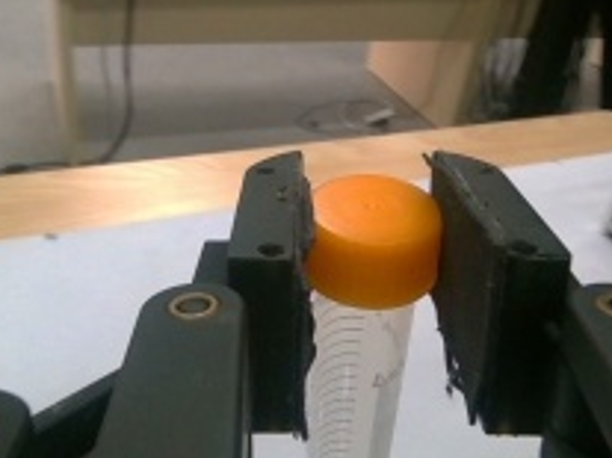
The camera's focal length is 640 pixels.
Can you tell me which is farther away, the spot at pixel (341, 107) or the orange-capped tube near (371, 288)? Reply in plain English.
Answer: Probably the spot at pixel (341, 107).
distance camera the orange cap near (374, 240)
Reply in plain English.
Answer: 9.4 cm from the camera.
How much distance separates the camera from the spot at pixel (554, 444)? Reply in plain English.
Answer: The spot at pixel (554, 444) sits about 7.8 cm away.
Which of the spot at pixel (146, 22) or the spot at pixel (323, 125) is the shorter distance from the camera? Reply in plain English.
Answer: The spot at pixel (146, 22) is nearer the lens.
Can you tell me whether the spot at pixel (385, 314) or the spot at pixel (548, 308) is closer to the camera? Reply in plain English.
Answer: The closer one is the spot at pixel (548, 308).
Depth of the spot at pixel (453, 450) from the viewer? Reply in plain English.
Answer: It's about 29.4 cm away.
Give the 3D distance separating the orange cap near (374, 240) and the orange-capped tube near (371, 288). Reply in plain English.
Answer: It's about 0.7 cm.
